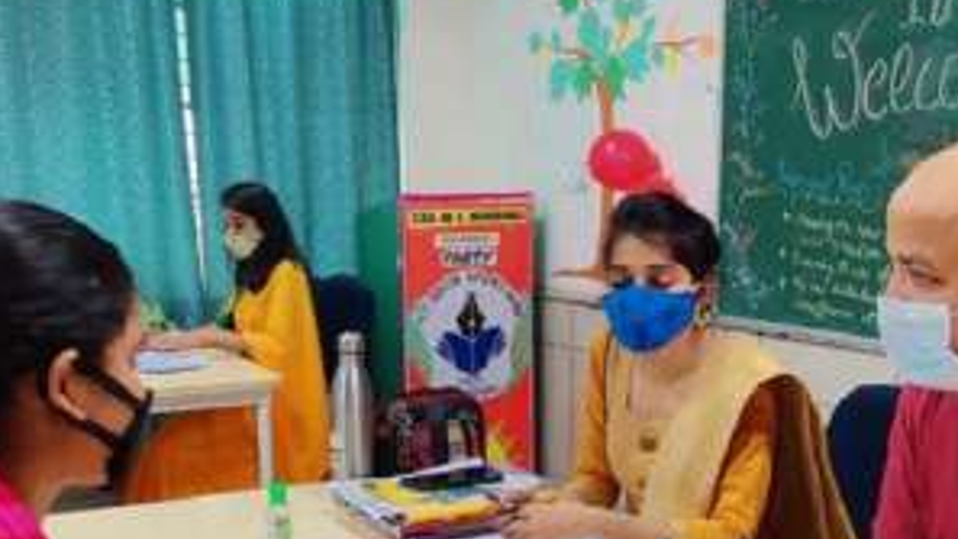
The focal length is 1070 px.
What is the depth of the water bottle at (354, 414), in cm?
238.9
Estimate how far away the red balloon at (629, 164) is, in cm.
371.1
